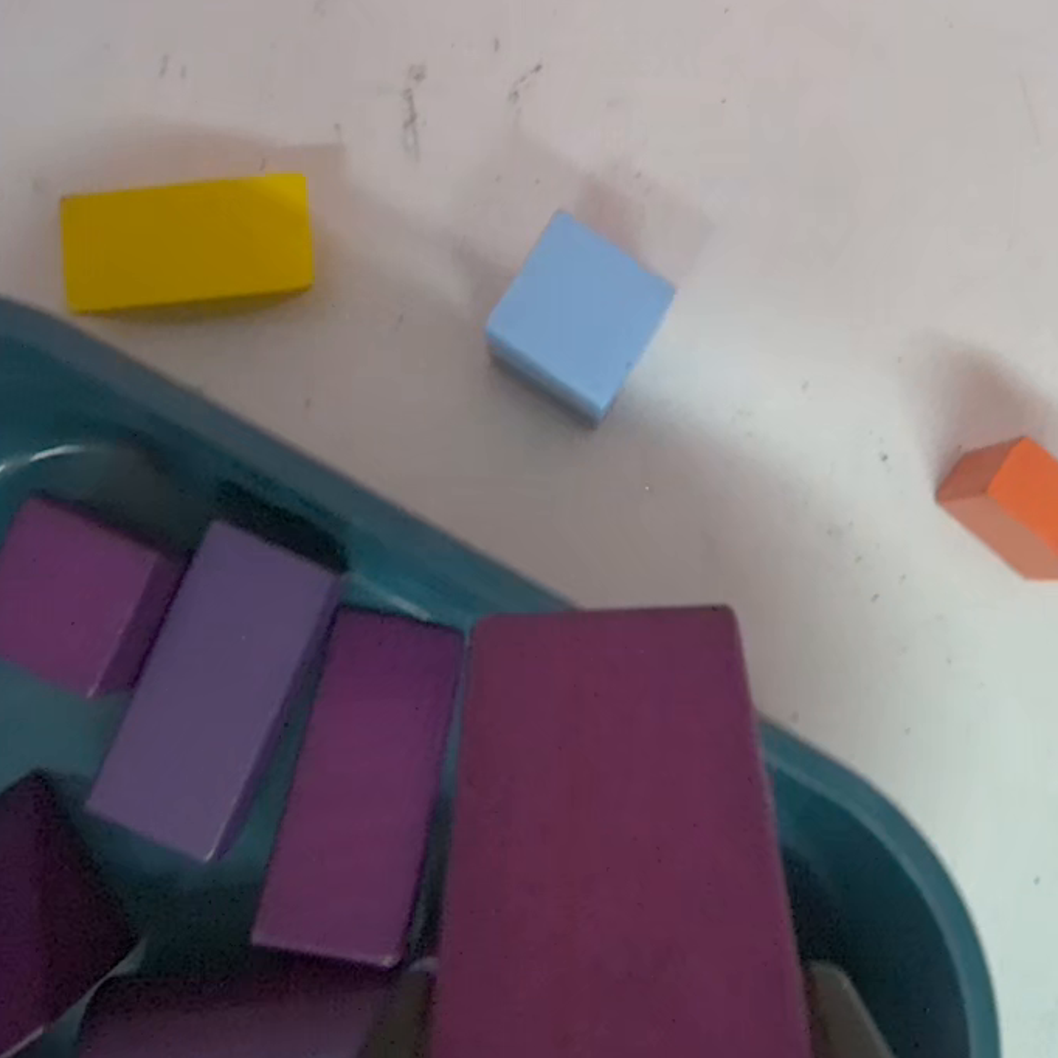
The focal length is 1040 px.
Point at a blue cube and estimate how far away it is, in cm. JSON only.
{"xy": [585, 303], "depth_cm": 21.6}
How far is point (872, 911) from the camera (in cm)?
19.8
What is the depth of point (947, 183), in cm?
25.6
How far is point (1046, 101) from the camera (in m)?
0.26
